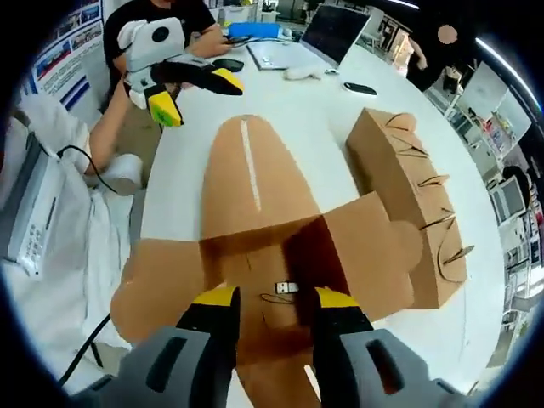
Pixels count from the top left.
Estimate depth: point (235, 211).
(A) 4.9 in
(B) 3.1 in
A

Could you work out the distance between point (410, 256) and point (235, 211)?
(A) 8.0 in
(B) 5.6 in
B

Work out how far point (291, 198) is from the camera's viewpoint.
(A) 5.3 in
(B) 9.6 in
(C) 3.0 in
A

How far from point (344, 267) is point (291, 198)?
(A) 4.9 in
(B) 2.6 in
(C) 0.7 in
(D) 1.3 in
B

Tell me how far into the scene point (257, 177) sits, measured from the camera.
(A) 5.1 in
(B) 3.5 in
A

